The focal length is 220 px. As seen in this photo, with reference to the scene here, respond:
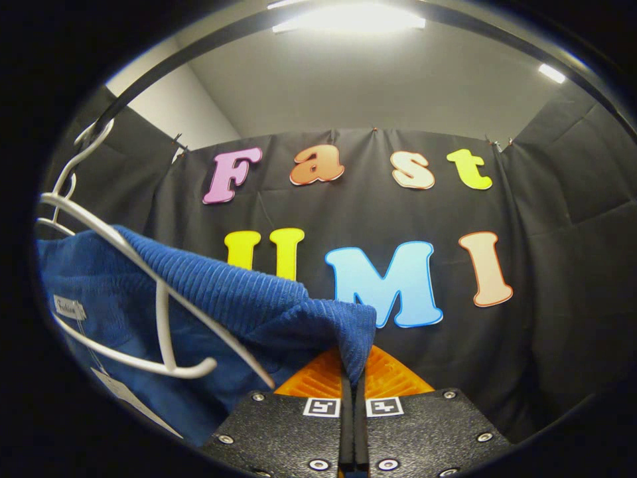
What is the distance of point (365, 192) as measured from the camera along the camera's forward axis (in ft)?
2.423

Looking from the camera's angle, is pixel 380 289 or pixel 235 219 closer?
pixel 380 289

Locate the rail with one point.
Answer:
[141,82]

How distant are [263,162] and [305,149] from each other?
0.204 metres

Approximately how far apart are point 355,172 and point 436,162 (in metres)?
0.369

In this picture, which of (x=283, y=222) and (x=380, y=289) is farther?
(x=283, y=222)

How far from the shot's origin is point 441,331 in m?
0.501

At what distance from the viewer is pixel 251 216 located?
0.781m

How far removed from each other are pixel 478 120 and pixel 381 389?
275.8cm

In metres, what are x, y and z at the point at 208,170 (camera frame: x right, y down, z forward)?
(-0.569, -0.381, 0.914)

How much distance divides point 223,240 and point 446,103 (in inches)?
93.92

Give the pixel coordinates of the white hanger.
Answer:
(163, 320)

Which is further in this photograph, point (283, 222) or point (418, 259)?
point (283, 222)

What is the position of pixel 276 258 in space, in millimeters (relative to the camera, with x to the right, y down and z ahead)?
(-142, 73, 698)

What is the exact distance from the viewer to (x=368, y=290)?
23.47 inches

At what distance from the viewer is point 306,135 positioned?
0.930 meters

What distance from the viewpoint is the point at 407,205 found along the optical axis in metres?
0.688

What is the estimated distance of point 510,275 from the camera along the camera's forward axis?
0.512m

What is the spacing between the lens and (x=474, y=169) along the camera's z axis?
0.711m
